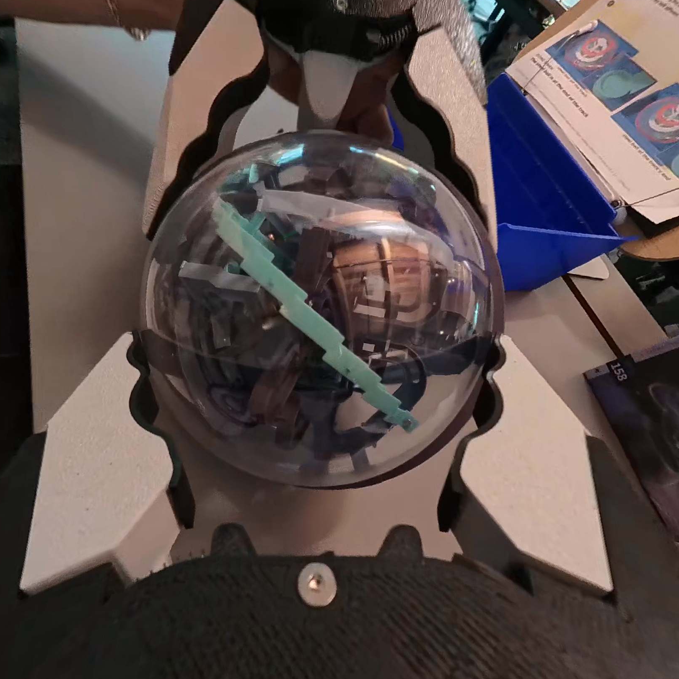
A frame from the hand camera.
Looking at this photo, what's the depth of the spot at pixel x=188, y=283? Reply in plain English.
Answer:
The distance from the camera to the spot at pixel x=188, y=283 is 113 millimeters.
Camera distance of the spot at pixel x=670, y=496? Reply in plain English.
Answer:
The spot at pixel x=670, y=496 has a depth from the camera of 331 millimeters.
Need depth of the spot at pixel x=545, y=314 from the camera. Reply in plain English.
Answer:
The spot at pixel x=545, y=314 is at a depth of 428 millimeters.
